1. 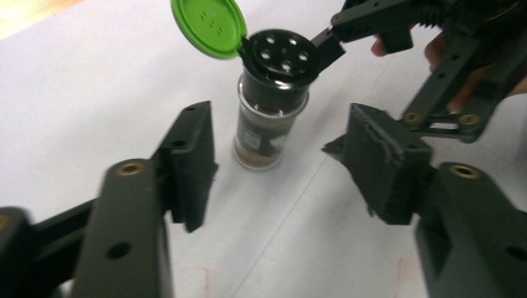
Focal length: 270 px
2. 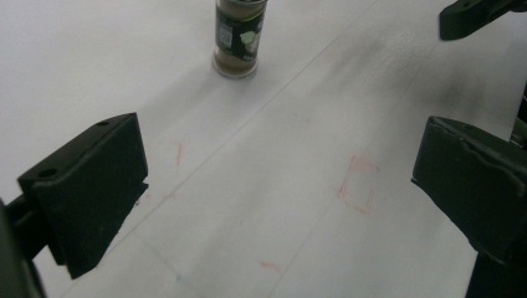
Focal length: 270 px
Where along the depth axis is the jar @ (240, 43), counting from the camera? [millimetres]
209 mm.
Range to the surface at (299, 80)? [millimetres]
Depth: 257 mm.
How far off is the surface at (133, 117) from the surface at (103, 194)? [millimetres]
roughly 25 mm
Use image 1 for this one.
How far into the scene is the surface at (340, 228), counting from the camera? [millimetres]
204 mm.
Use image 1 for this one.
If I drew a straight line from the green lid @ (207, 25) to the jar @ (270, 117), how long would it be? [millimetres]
The distance is about 56 mm.
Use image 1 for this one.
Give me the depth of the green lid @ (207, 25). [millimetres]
Maybe 127 mm.
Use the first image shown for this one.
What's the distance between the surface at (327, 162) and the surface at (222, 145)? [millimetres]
My estimate is 89 mm.
